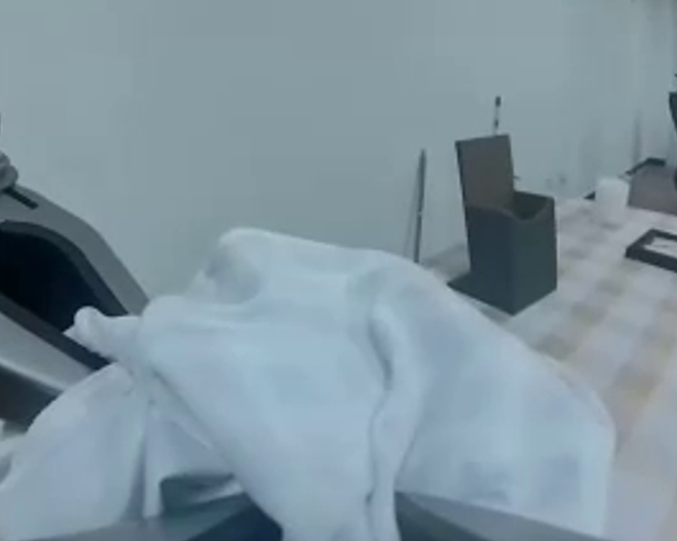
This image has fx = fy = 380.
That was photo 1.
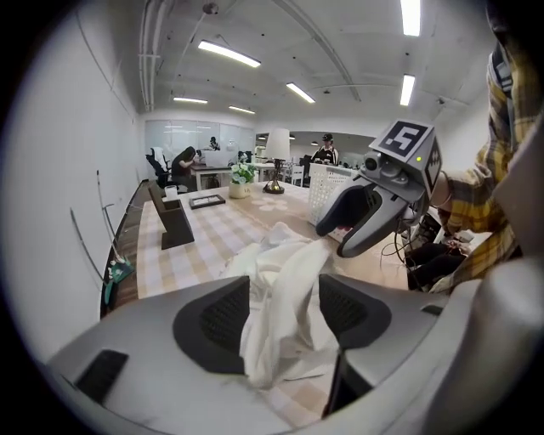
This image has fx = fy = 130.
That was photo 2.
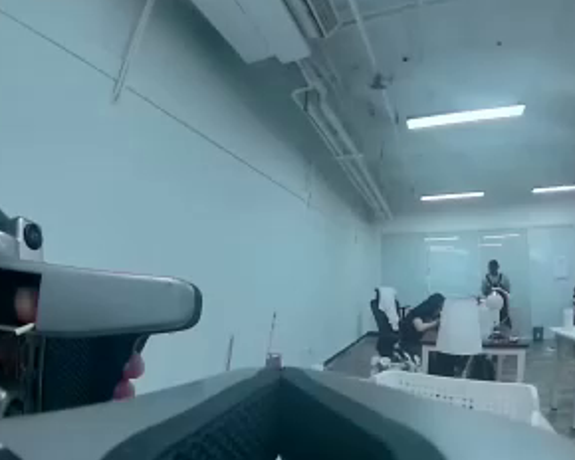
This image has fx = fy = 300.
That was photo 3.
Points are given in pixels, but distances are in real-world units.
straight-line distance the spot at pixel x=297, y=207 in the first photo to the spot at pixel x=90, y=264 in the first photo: 1128 mm
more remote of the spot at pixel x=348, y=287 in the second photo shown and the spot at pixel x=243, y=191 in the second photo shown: the spot at pixel x=243, y=191 in the second photo shown
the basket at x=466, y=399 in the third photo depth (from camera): 578 mm
